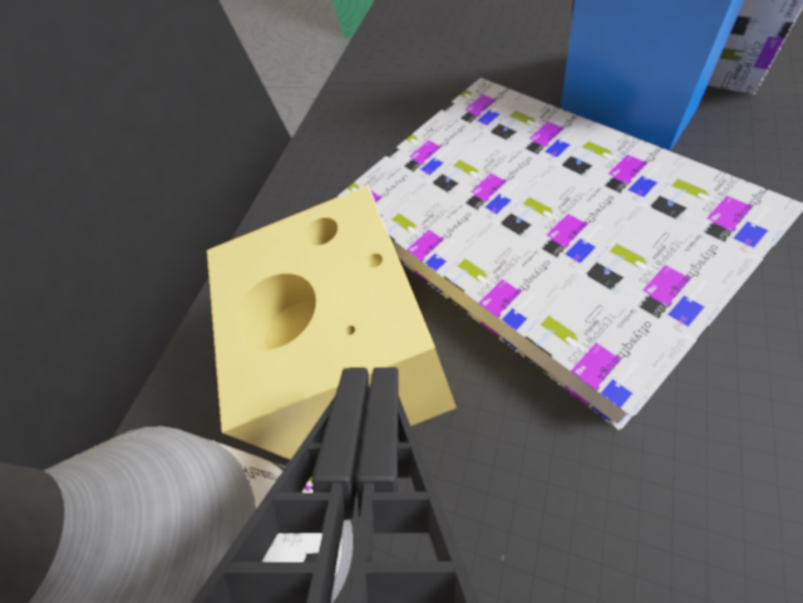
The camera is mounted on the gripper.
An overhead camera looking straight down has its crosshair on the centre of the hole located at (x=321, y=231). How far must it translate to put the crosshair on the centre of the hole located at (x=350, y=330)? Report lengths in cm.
Approx. 5.1 cm.

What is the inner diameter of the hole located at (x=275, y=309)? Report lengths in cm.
Approx. 3.4 cm.

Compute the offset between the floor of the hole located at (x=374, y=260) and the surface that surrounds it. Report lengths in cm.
Approx. 0.4 cm.

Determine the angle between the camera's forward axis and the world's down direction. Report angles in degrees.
Approx. 32 degrees.

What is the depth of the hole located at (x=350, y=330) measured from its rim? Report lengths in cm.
Approx. 0.6 cm.

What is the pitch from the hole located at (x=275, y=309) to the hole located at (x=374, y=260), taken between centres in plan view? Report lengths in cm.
Approx. 4.3 cm.

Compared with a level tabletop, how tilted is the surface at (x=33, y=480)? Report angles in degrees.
Approx. 90 degrees.

